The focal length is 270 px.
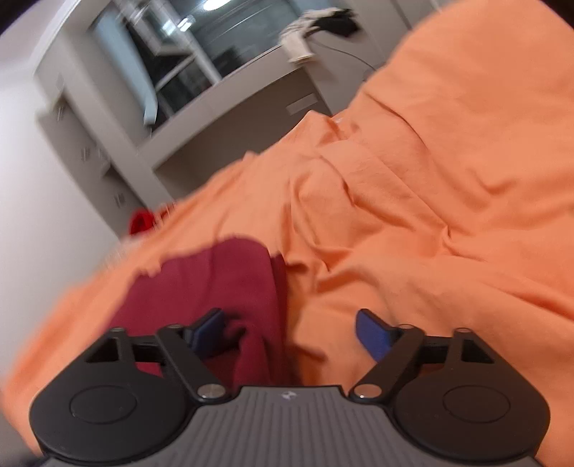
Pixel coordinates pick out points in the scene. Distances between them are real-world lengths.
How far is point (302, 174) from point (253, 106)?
6.673 ft

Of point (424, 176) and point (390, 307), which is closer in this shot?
point (390, 307)

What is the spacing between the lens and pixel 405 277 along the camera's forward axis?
143 mm

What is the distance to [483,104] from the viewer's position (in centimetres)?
17.6

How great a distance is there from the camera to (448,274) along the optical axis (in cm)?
12.6

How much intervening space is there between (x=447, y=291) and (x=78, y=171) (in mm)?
2559

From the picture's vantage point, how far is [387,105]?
0.932 feet

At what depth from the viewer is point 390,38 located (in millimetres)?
1161

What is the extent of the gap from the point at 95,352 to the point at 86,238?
223.3cm

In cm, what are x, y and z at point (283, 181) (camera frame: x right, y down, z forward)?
(-1.4, -10.8, 39.8)

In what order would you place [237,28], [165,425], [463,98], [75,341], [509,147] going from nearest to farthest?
1. [165,425]
2. [509,147]
3. [463,98]
4. [75,341]
5. [237,28]

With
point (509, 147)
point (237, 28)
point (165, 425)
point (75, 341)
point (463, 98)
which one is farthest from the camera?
point (237, 28)

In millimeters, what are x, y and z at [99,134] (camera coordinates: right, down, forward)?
(-1589, -966, 1601)

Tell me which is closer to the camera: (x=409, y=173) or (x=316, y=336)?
(x=316, y=336)

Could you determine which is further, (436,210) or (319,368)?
(436,210)

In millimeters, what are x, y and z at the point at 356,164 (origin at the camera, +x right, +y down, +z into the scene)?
(65, -88, 254)

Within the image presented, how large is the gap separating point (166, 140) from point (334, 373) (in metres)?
2.015

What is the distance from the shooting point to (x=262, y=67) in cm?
137.0

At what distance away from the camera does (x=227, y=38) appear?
1.814 m

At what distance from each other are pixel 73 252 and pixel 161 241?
160.7cm

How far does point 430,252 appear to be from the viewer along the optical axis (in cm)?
19.6

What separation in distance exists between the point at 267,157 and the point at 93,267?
187.5 centimetres

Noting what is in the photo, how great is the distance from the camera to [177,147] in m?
1.718
